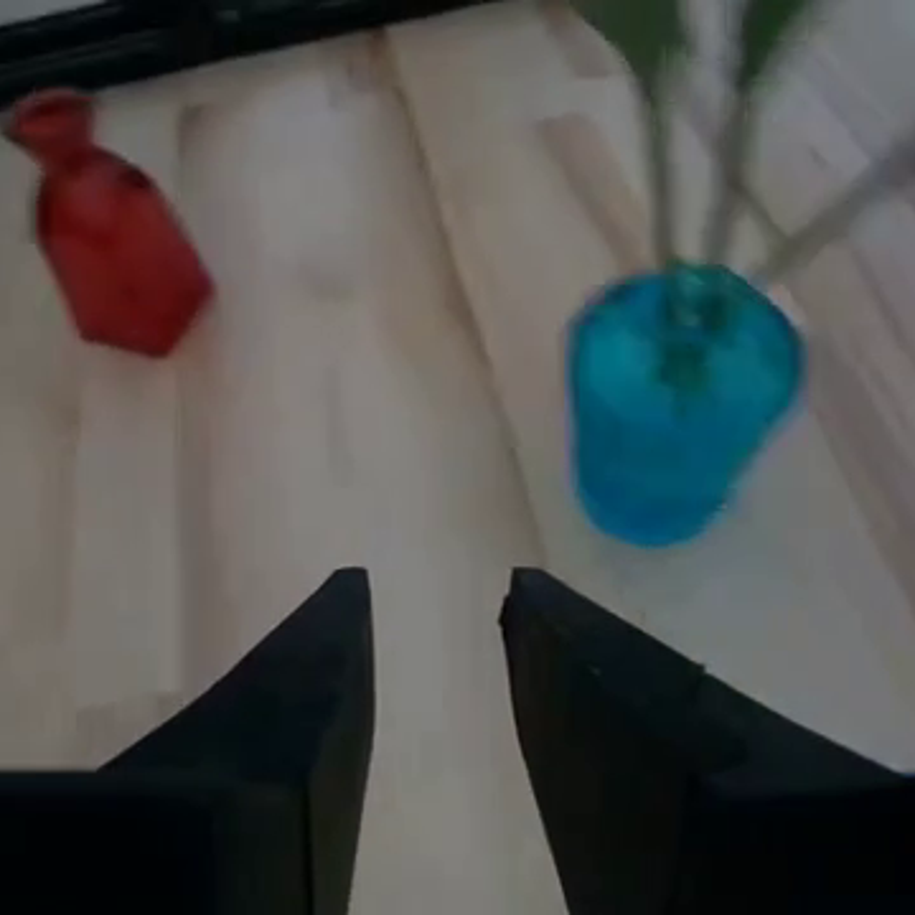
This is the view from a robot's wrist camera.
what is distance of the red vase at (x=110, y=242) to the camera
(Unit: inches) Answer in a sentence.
The estimated depth of the red vase at (x=110, y=242) from the camera is 13.6 inches.
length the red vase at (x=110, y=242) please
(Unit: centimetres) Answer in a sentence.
The span of the red vase at (x=110, y=242) along its longest direction is 11.6 centimetres.
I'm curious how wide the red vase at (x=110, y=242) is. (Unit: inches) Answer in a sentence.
Edge to edge, the red vase at (x=110, y=242) spans 2.2 inches.
